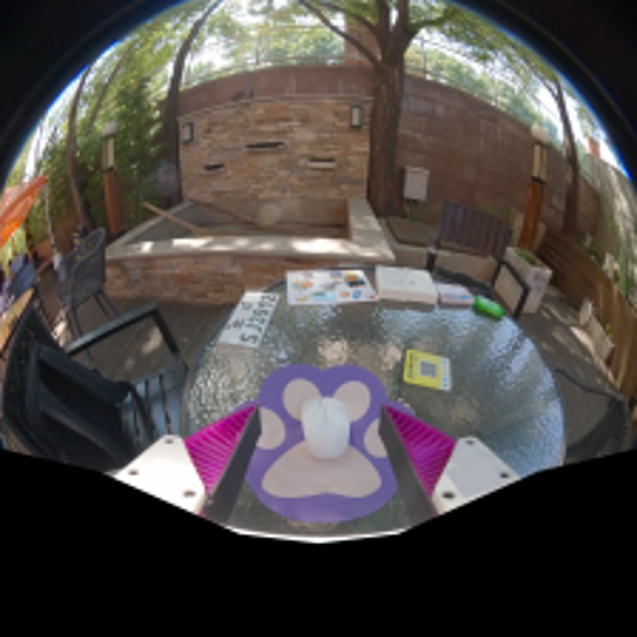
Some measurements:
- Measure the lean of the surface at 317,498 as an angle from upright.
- ~90 degrees.
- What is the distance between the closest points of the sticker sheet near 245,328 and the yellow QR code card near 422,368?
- ~271 mm.
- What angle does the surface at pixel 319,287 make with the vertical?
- ~89 degrees.
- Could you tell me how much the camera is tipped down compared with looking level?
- ~38 degrees.
